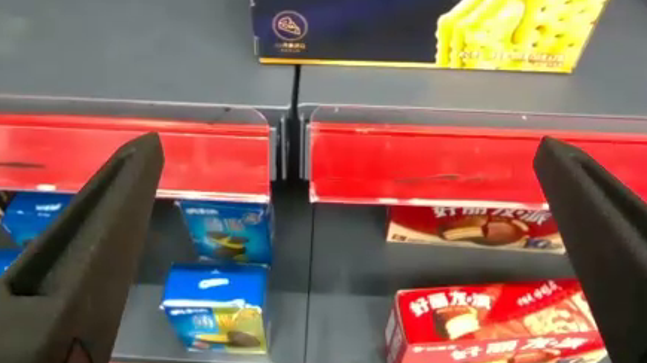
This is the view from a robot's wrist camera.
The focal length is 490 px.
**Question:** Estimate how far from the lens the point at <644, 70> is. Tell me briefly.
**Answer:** The point at <644, 70> sits about 24.8 cm away.

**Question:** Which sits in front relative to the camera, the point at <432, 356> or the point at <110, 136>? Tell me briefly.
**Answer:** The point at <110, 136>.

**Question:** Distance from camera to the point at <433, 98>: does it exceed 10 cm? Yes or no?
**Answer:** yes

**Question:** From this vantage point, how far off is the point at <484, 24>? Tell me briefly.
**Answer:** 22.6 cm, roughly.

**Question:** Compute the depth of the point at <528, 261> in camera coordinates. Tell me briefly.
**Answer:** Maybe 63.0 cm.

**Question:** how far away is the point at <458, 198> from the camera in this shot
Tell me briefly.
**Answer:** 24.5 cm or so.

